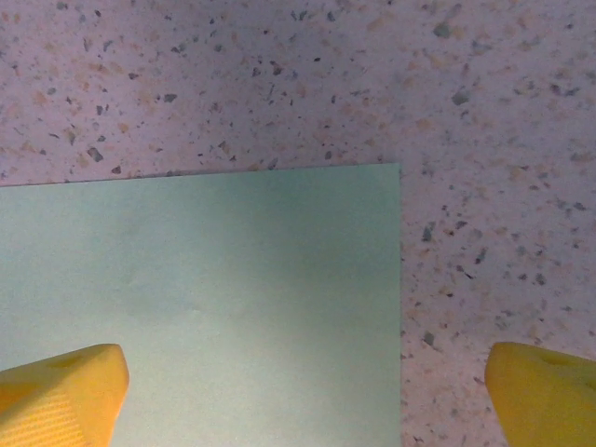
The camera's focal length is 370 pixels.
The sheet located at x=214, y=298 has a depth from the camera of 11.1 cm.
In camera coordinates, point x=334, y=238 has a depth of 10.4 cm.
Measured from the camera, point x=269, y=293 is 10.9 cm away.
Point x=99, y=254 is at a depth of 11.1 cm.
The estimated depth of point x=134, y=317 from the camera is 11.4 cm.
The estimated depth of point x=359, y=426 from the camera is 11.5 cm.
